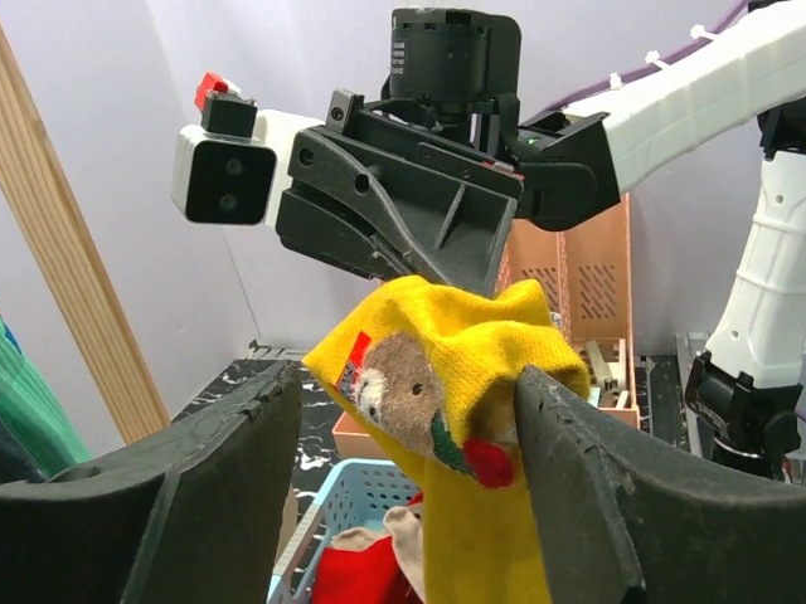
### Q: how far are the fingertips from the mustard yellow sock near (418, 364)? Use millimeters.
4 millimeters

